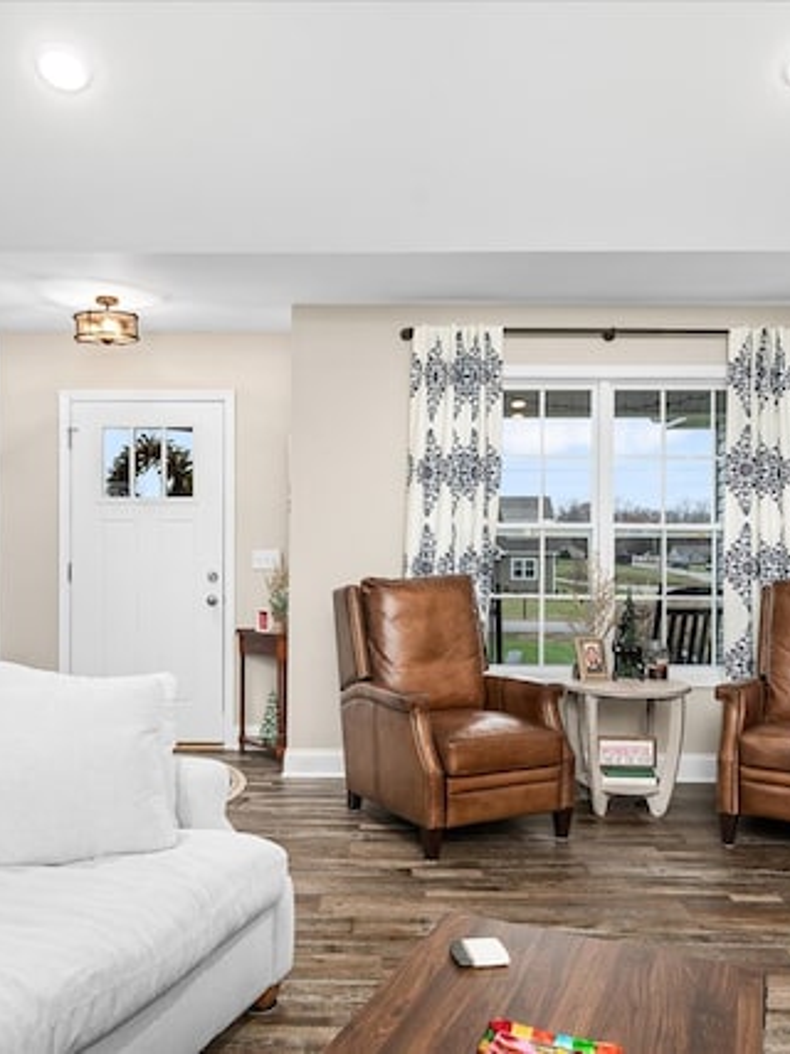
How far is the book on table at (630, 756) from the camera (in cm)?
417.6
